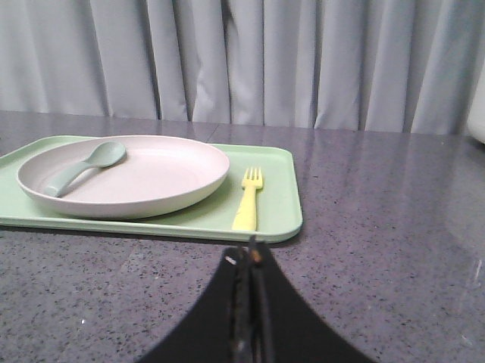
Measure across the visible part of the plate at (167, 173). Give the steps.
Real size ≈ 20.8 cm
Opposite edges: (17, 177), (225, 177)
Size in the image = 225 − 17 = 208 px
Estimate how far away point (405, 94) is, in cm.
70.4
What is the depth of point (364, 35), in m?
0.68
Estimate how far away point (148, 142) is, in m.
0.53
